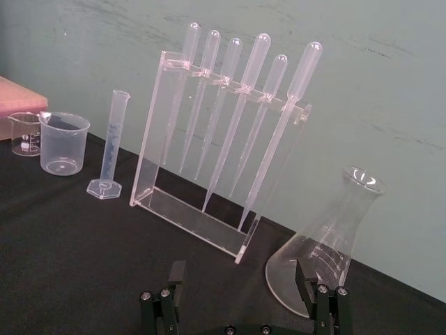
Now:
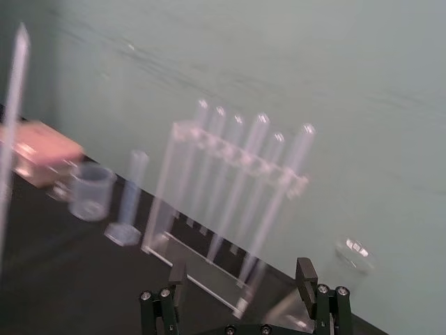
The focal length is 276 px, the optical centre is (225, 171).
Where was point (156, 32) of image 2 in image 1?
out of view
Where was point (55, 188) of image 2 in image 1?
[21, 144]
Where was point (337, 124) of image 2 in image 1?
[322, 76]
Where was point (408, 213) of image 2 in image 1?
[390, 163]
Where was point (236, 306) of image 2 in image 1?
[235, 253]
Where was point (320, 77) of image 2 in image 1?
[304, 25]
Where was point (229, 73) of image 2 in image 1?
[207, 25]
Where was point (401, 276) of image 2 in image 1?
[383, 226]
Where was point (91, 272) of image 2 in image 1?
[74, 226]
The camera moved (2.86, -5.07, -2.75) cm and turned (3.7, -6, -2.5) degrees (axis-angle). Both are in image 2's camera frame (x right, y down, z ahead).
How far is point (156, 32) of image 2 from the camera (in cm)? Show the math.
In image 1: out of view, so can't triangulate
Estimated depth ≈ 72.1 cm
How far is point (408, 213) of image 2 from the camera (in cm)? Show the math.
In image 1: (390, 163)
Lens distortion: small
With the camera's turn undone = (390, 163) rotated by (-3.7, 6, 2.5) degrees = (432, 189)
Parallax in x = 432 − 408 = 24 px
Pixels from centre = 432 − 225 = 207 px
Depth = (focal length × move right − pixels from centre × move ahead) ÷ parallax = (276 × 2.86 − 207 × (-2.75)) ÷ 24 = (789.36 − (-569.25)) ÷ 24 = 1358.61 ÷ 24 = 56.6 cm
